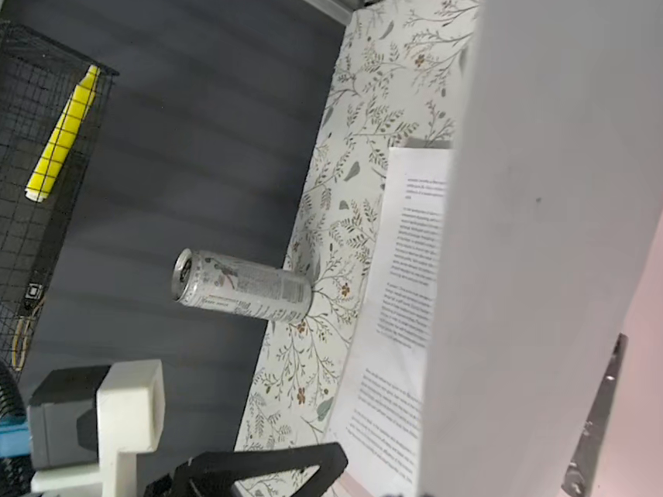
Estimate how far the surface at (155, 145) lies from the surface at (49, 193) in the physical scene. Roughly is fine.
20 cm
distance from camera to the surface at (139, 349)? Roughly is fine.
69 cm
Find which of the surface at (57, 1) and the surface at (49, 193) lies farther from the camera.
the surface at (57, 1)
From this vantage point, how far off is the surface at (250, 214)? Roughly is fine.
73 cm
distance from camera to the surface at (118, 231)? Roughly is fine.
66 cm
How far does the camera sit from the surface at (155, 145)? Roughly is fine.
66 cm
Say the depth of the surface at (200, 155). Roughly is fine.
69 cm
